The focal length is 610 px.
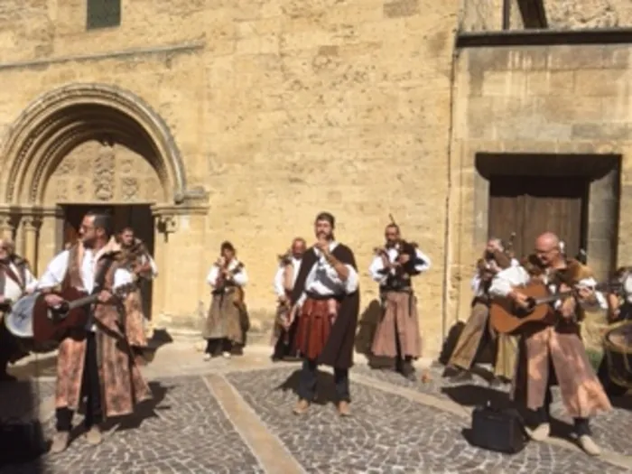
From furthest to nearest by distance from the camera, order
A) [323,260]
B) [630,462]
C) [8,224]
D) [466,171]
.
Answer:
[8,224], [466,171], [323,260], [630,462]

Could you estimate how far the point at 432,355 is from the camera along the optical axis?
805 centimetres

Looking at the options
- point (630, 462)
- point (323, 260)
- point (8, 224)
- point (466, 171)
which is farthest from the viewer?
point (8, 224)

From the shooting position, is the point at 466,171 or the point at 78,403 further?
the point at 466,171

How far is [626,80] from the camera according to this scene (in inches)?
293

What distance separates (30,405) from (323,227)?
3226 millimetres

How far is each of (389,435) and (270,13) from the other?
6374 mm

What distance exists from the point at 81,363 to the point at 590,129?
6.40m

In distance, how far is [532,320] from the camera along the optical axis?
4699 mm

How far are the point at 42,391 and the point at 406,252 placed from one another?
4.22 meters

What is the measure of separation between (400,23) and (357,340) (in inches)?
170

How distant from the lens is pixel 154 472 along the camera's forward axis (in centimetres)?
415

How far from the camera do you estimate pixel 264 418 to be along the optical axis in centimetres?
541

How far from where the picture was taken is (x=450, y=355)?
25.5ft

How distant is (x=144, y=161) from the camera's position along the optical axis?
1010 centimetres

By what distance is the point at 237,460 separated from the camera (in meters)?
4.39

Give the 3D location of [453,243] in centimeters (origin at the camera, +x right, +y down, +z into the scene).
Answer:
(180, 8, 800)

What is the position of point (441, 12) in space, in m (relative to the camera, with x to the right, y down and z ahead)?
(1.64, -2.94, 8.00)

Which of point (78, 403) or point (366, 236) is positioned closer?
point (78, 403)

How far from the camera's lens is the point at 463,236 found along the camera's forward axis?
796cm

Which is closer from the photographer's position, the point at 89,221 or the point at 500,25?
the point at 89,221

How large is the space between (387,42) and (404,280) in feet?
10.7

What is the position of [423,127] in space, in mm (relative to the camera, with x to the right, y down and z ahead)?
(1426, -1444, 8086)
